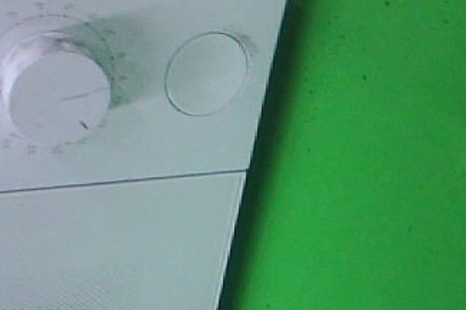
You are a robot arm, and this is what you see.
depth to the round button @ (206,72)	27.7 centimetres.
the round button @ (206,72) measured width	3.5 centimetres.
